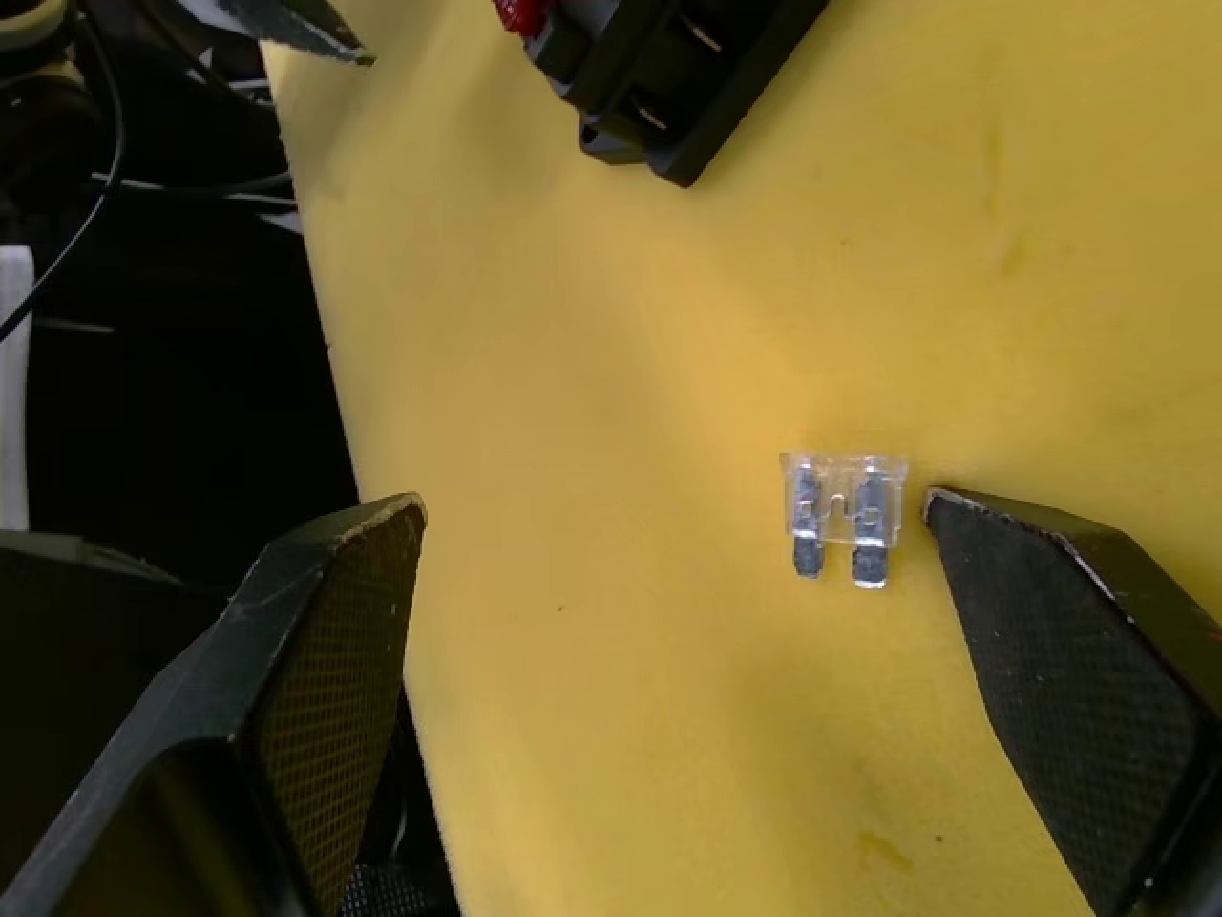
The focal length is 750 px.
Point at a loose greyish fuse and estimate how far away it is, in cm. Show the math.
Location: (841, 512)
Opposite edges: (786, 518), (901, 523)
Apparent size = √((901 - 786)² + (523 - 518)²) = 115 px
Actual size ≈ 1.6 cm
Depth = focal length · actual size / apparent size = 750 · 1.6 / 115 = 10.4 cm
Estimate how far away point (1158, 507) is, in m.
0.085
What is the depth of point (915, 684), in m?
0.098
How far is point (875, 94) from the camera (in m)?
0.109
